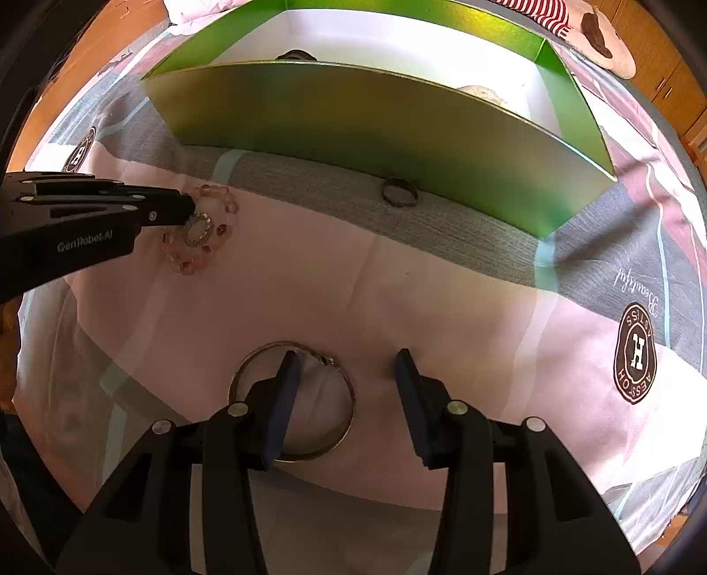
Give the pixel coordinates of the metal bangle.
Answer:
[248, 372]

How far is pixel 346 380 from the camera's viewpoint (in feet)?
0.399

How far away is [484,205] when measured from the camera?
13.7 cm

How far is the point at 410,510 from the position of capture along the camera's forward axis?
0.327 feet

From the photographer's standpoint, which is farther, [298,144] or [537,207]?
[298,144]

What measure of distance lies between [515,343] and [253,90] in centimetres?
18.8

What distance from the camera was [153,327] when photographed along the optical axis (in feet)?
0.419

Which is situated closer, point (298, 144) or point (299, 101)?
point (299, 101)

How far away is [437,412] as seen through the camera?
0.250ft

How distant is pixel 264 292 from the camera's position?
5.23 inches

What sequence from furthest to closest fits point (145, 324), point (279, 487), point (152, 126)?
point (152, 126), point (145, 324), point (279, 487)

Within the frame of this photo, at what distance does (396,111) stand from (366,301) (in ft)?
0.295

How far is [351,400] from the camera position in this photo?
0.119m

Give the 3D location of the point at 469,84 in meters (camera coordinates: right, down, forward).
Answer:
(0.112, -0.188, 0.181)

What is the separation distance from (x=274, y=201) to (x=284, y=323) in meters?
0.070

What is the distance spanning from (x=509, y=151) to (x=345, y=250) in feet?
0.310

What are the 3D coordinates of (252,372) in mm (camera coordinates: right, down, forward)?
(-47, 41, 123)

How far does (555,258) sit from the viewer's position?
0.448 ft
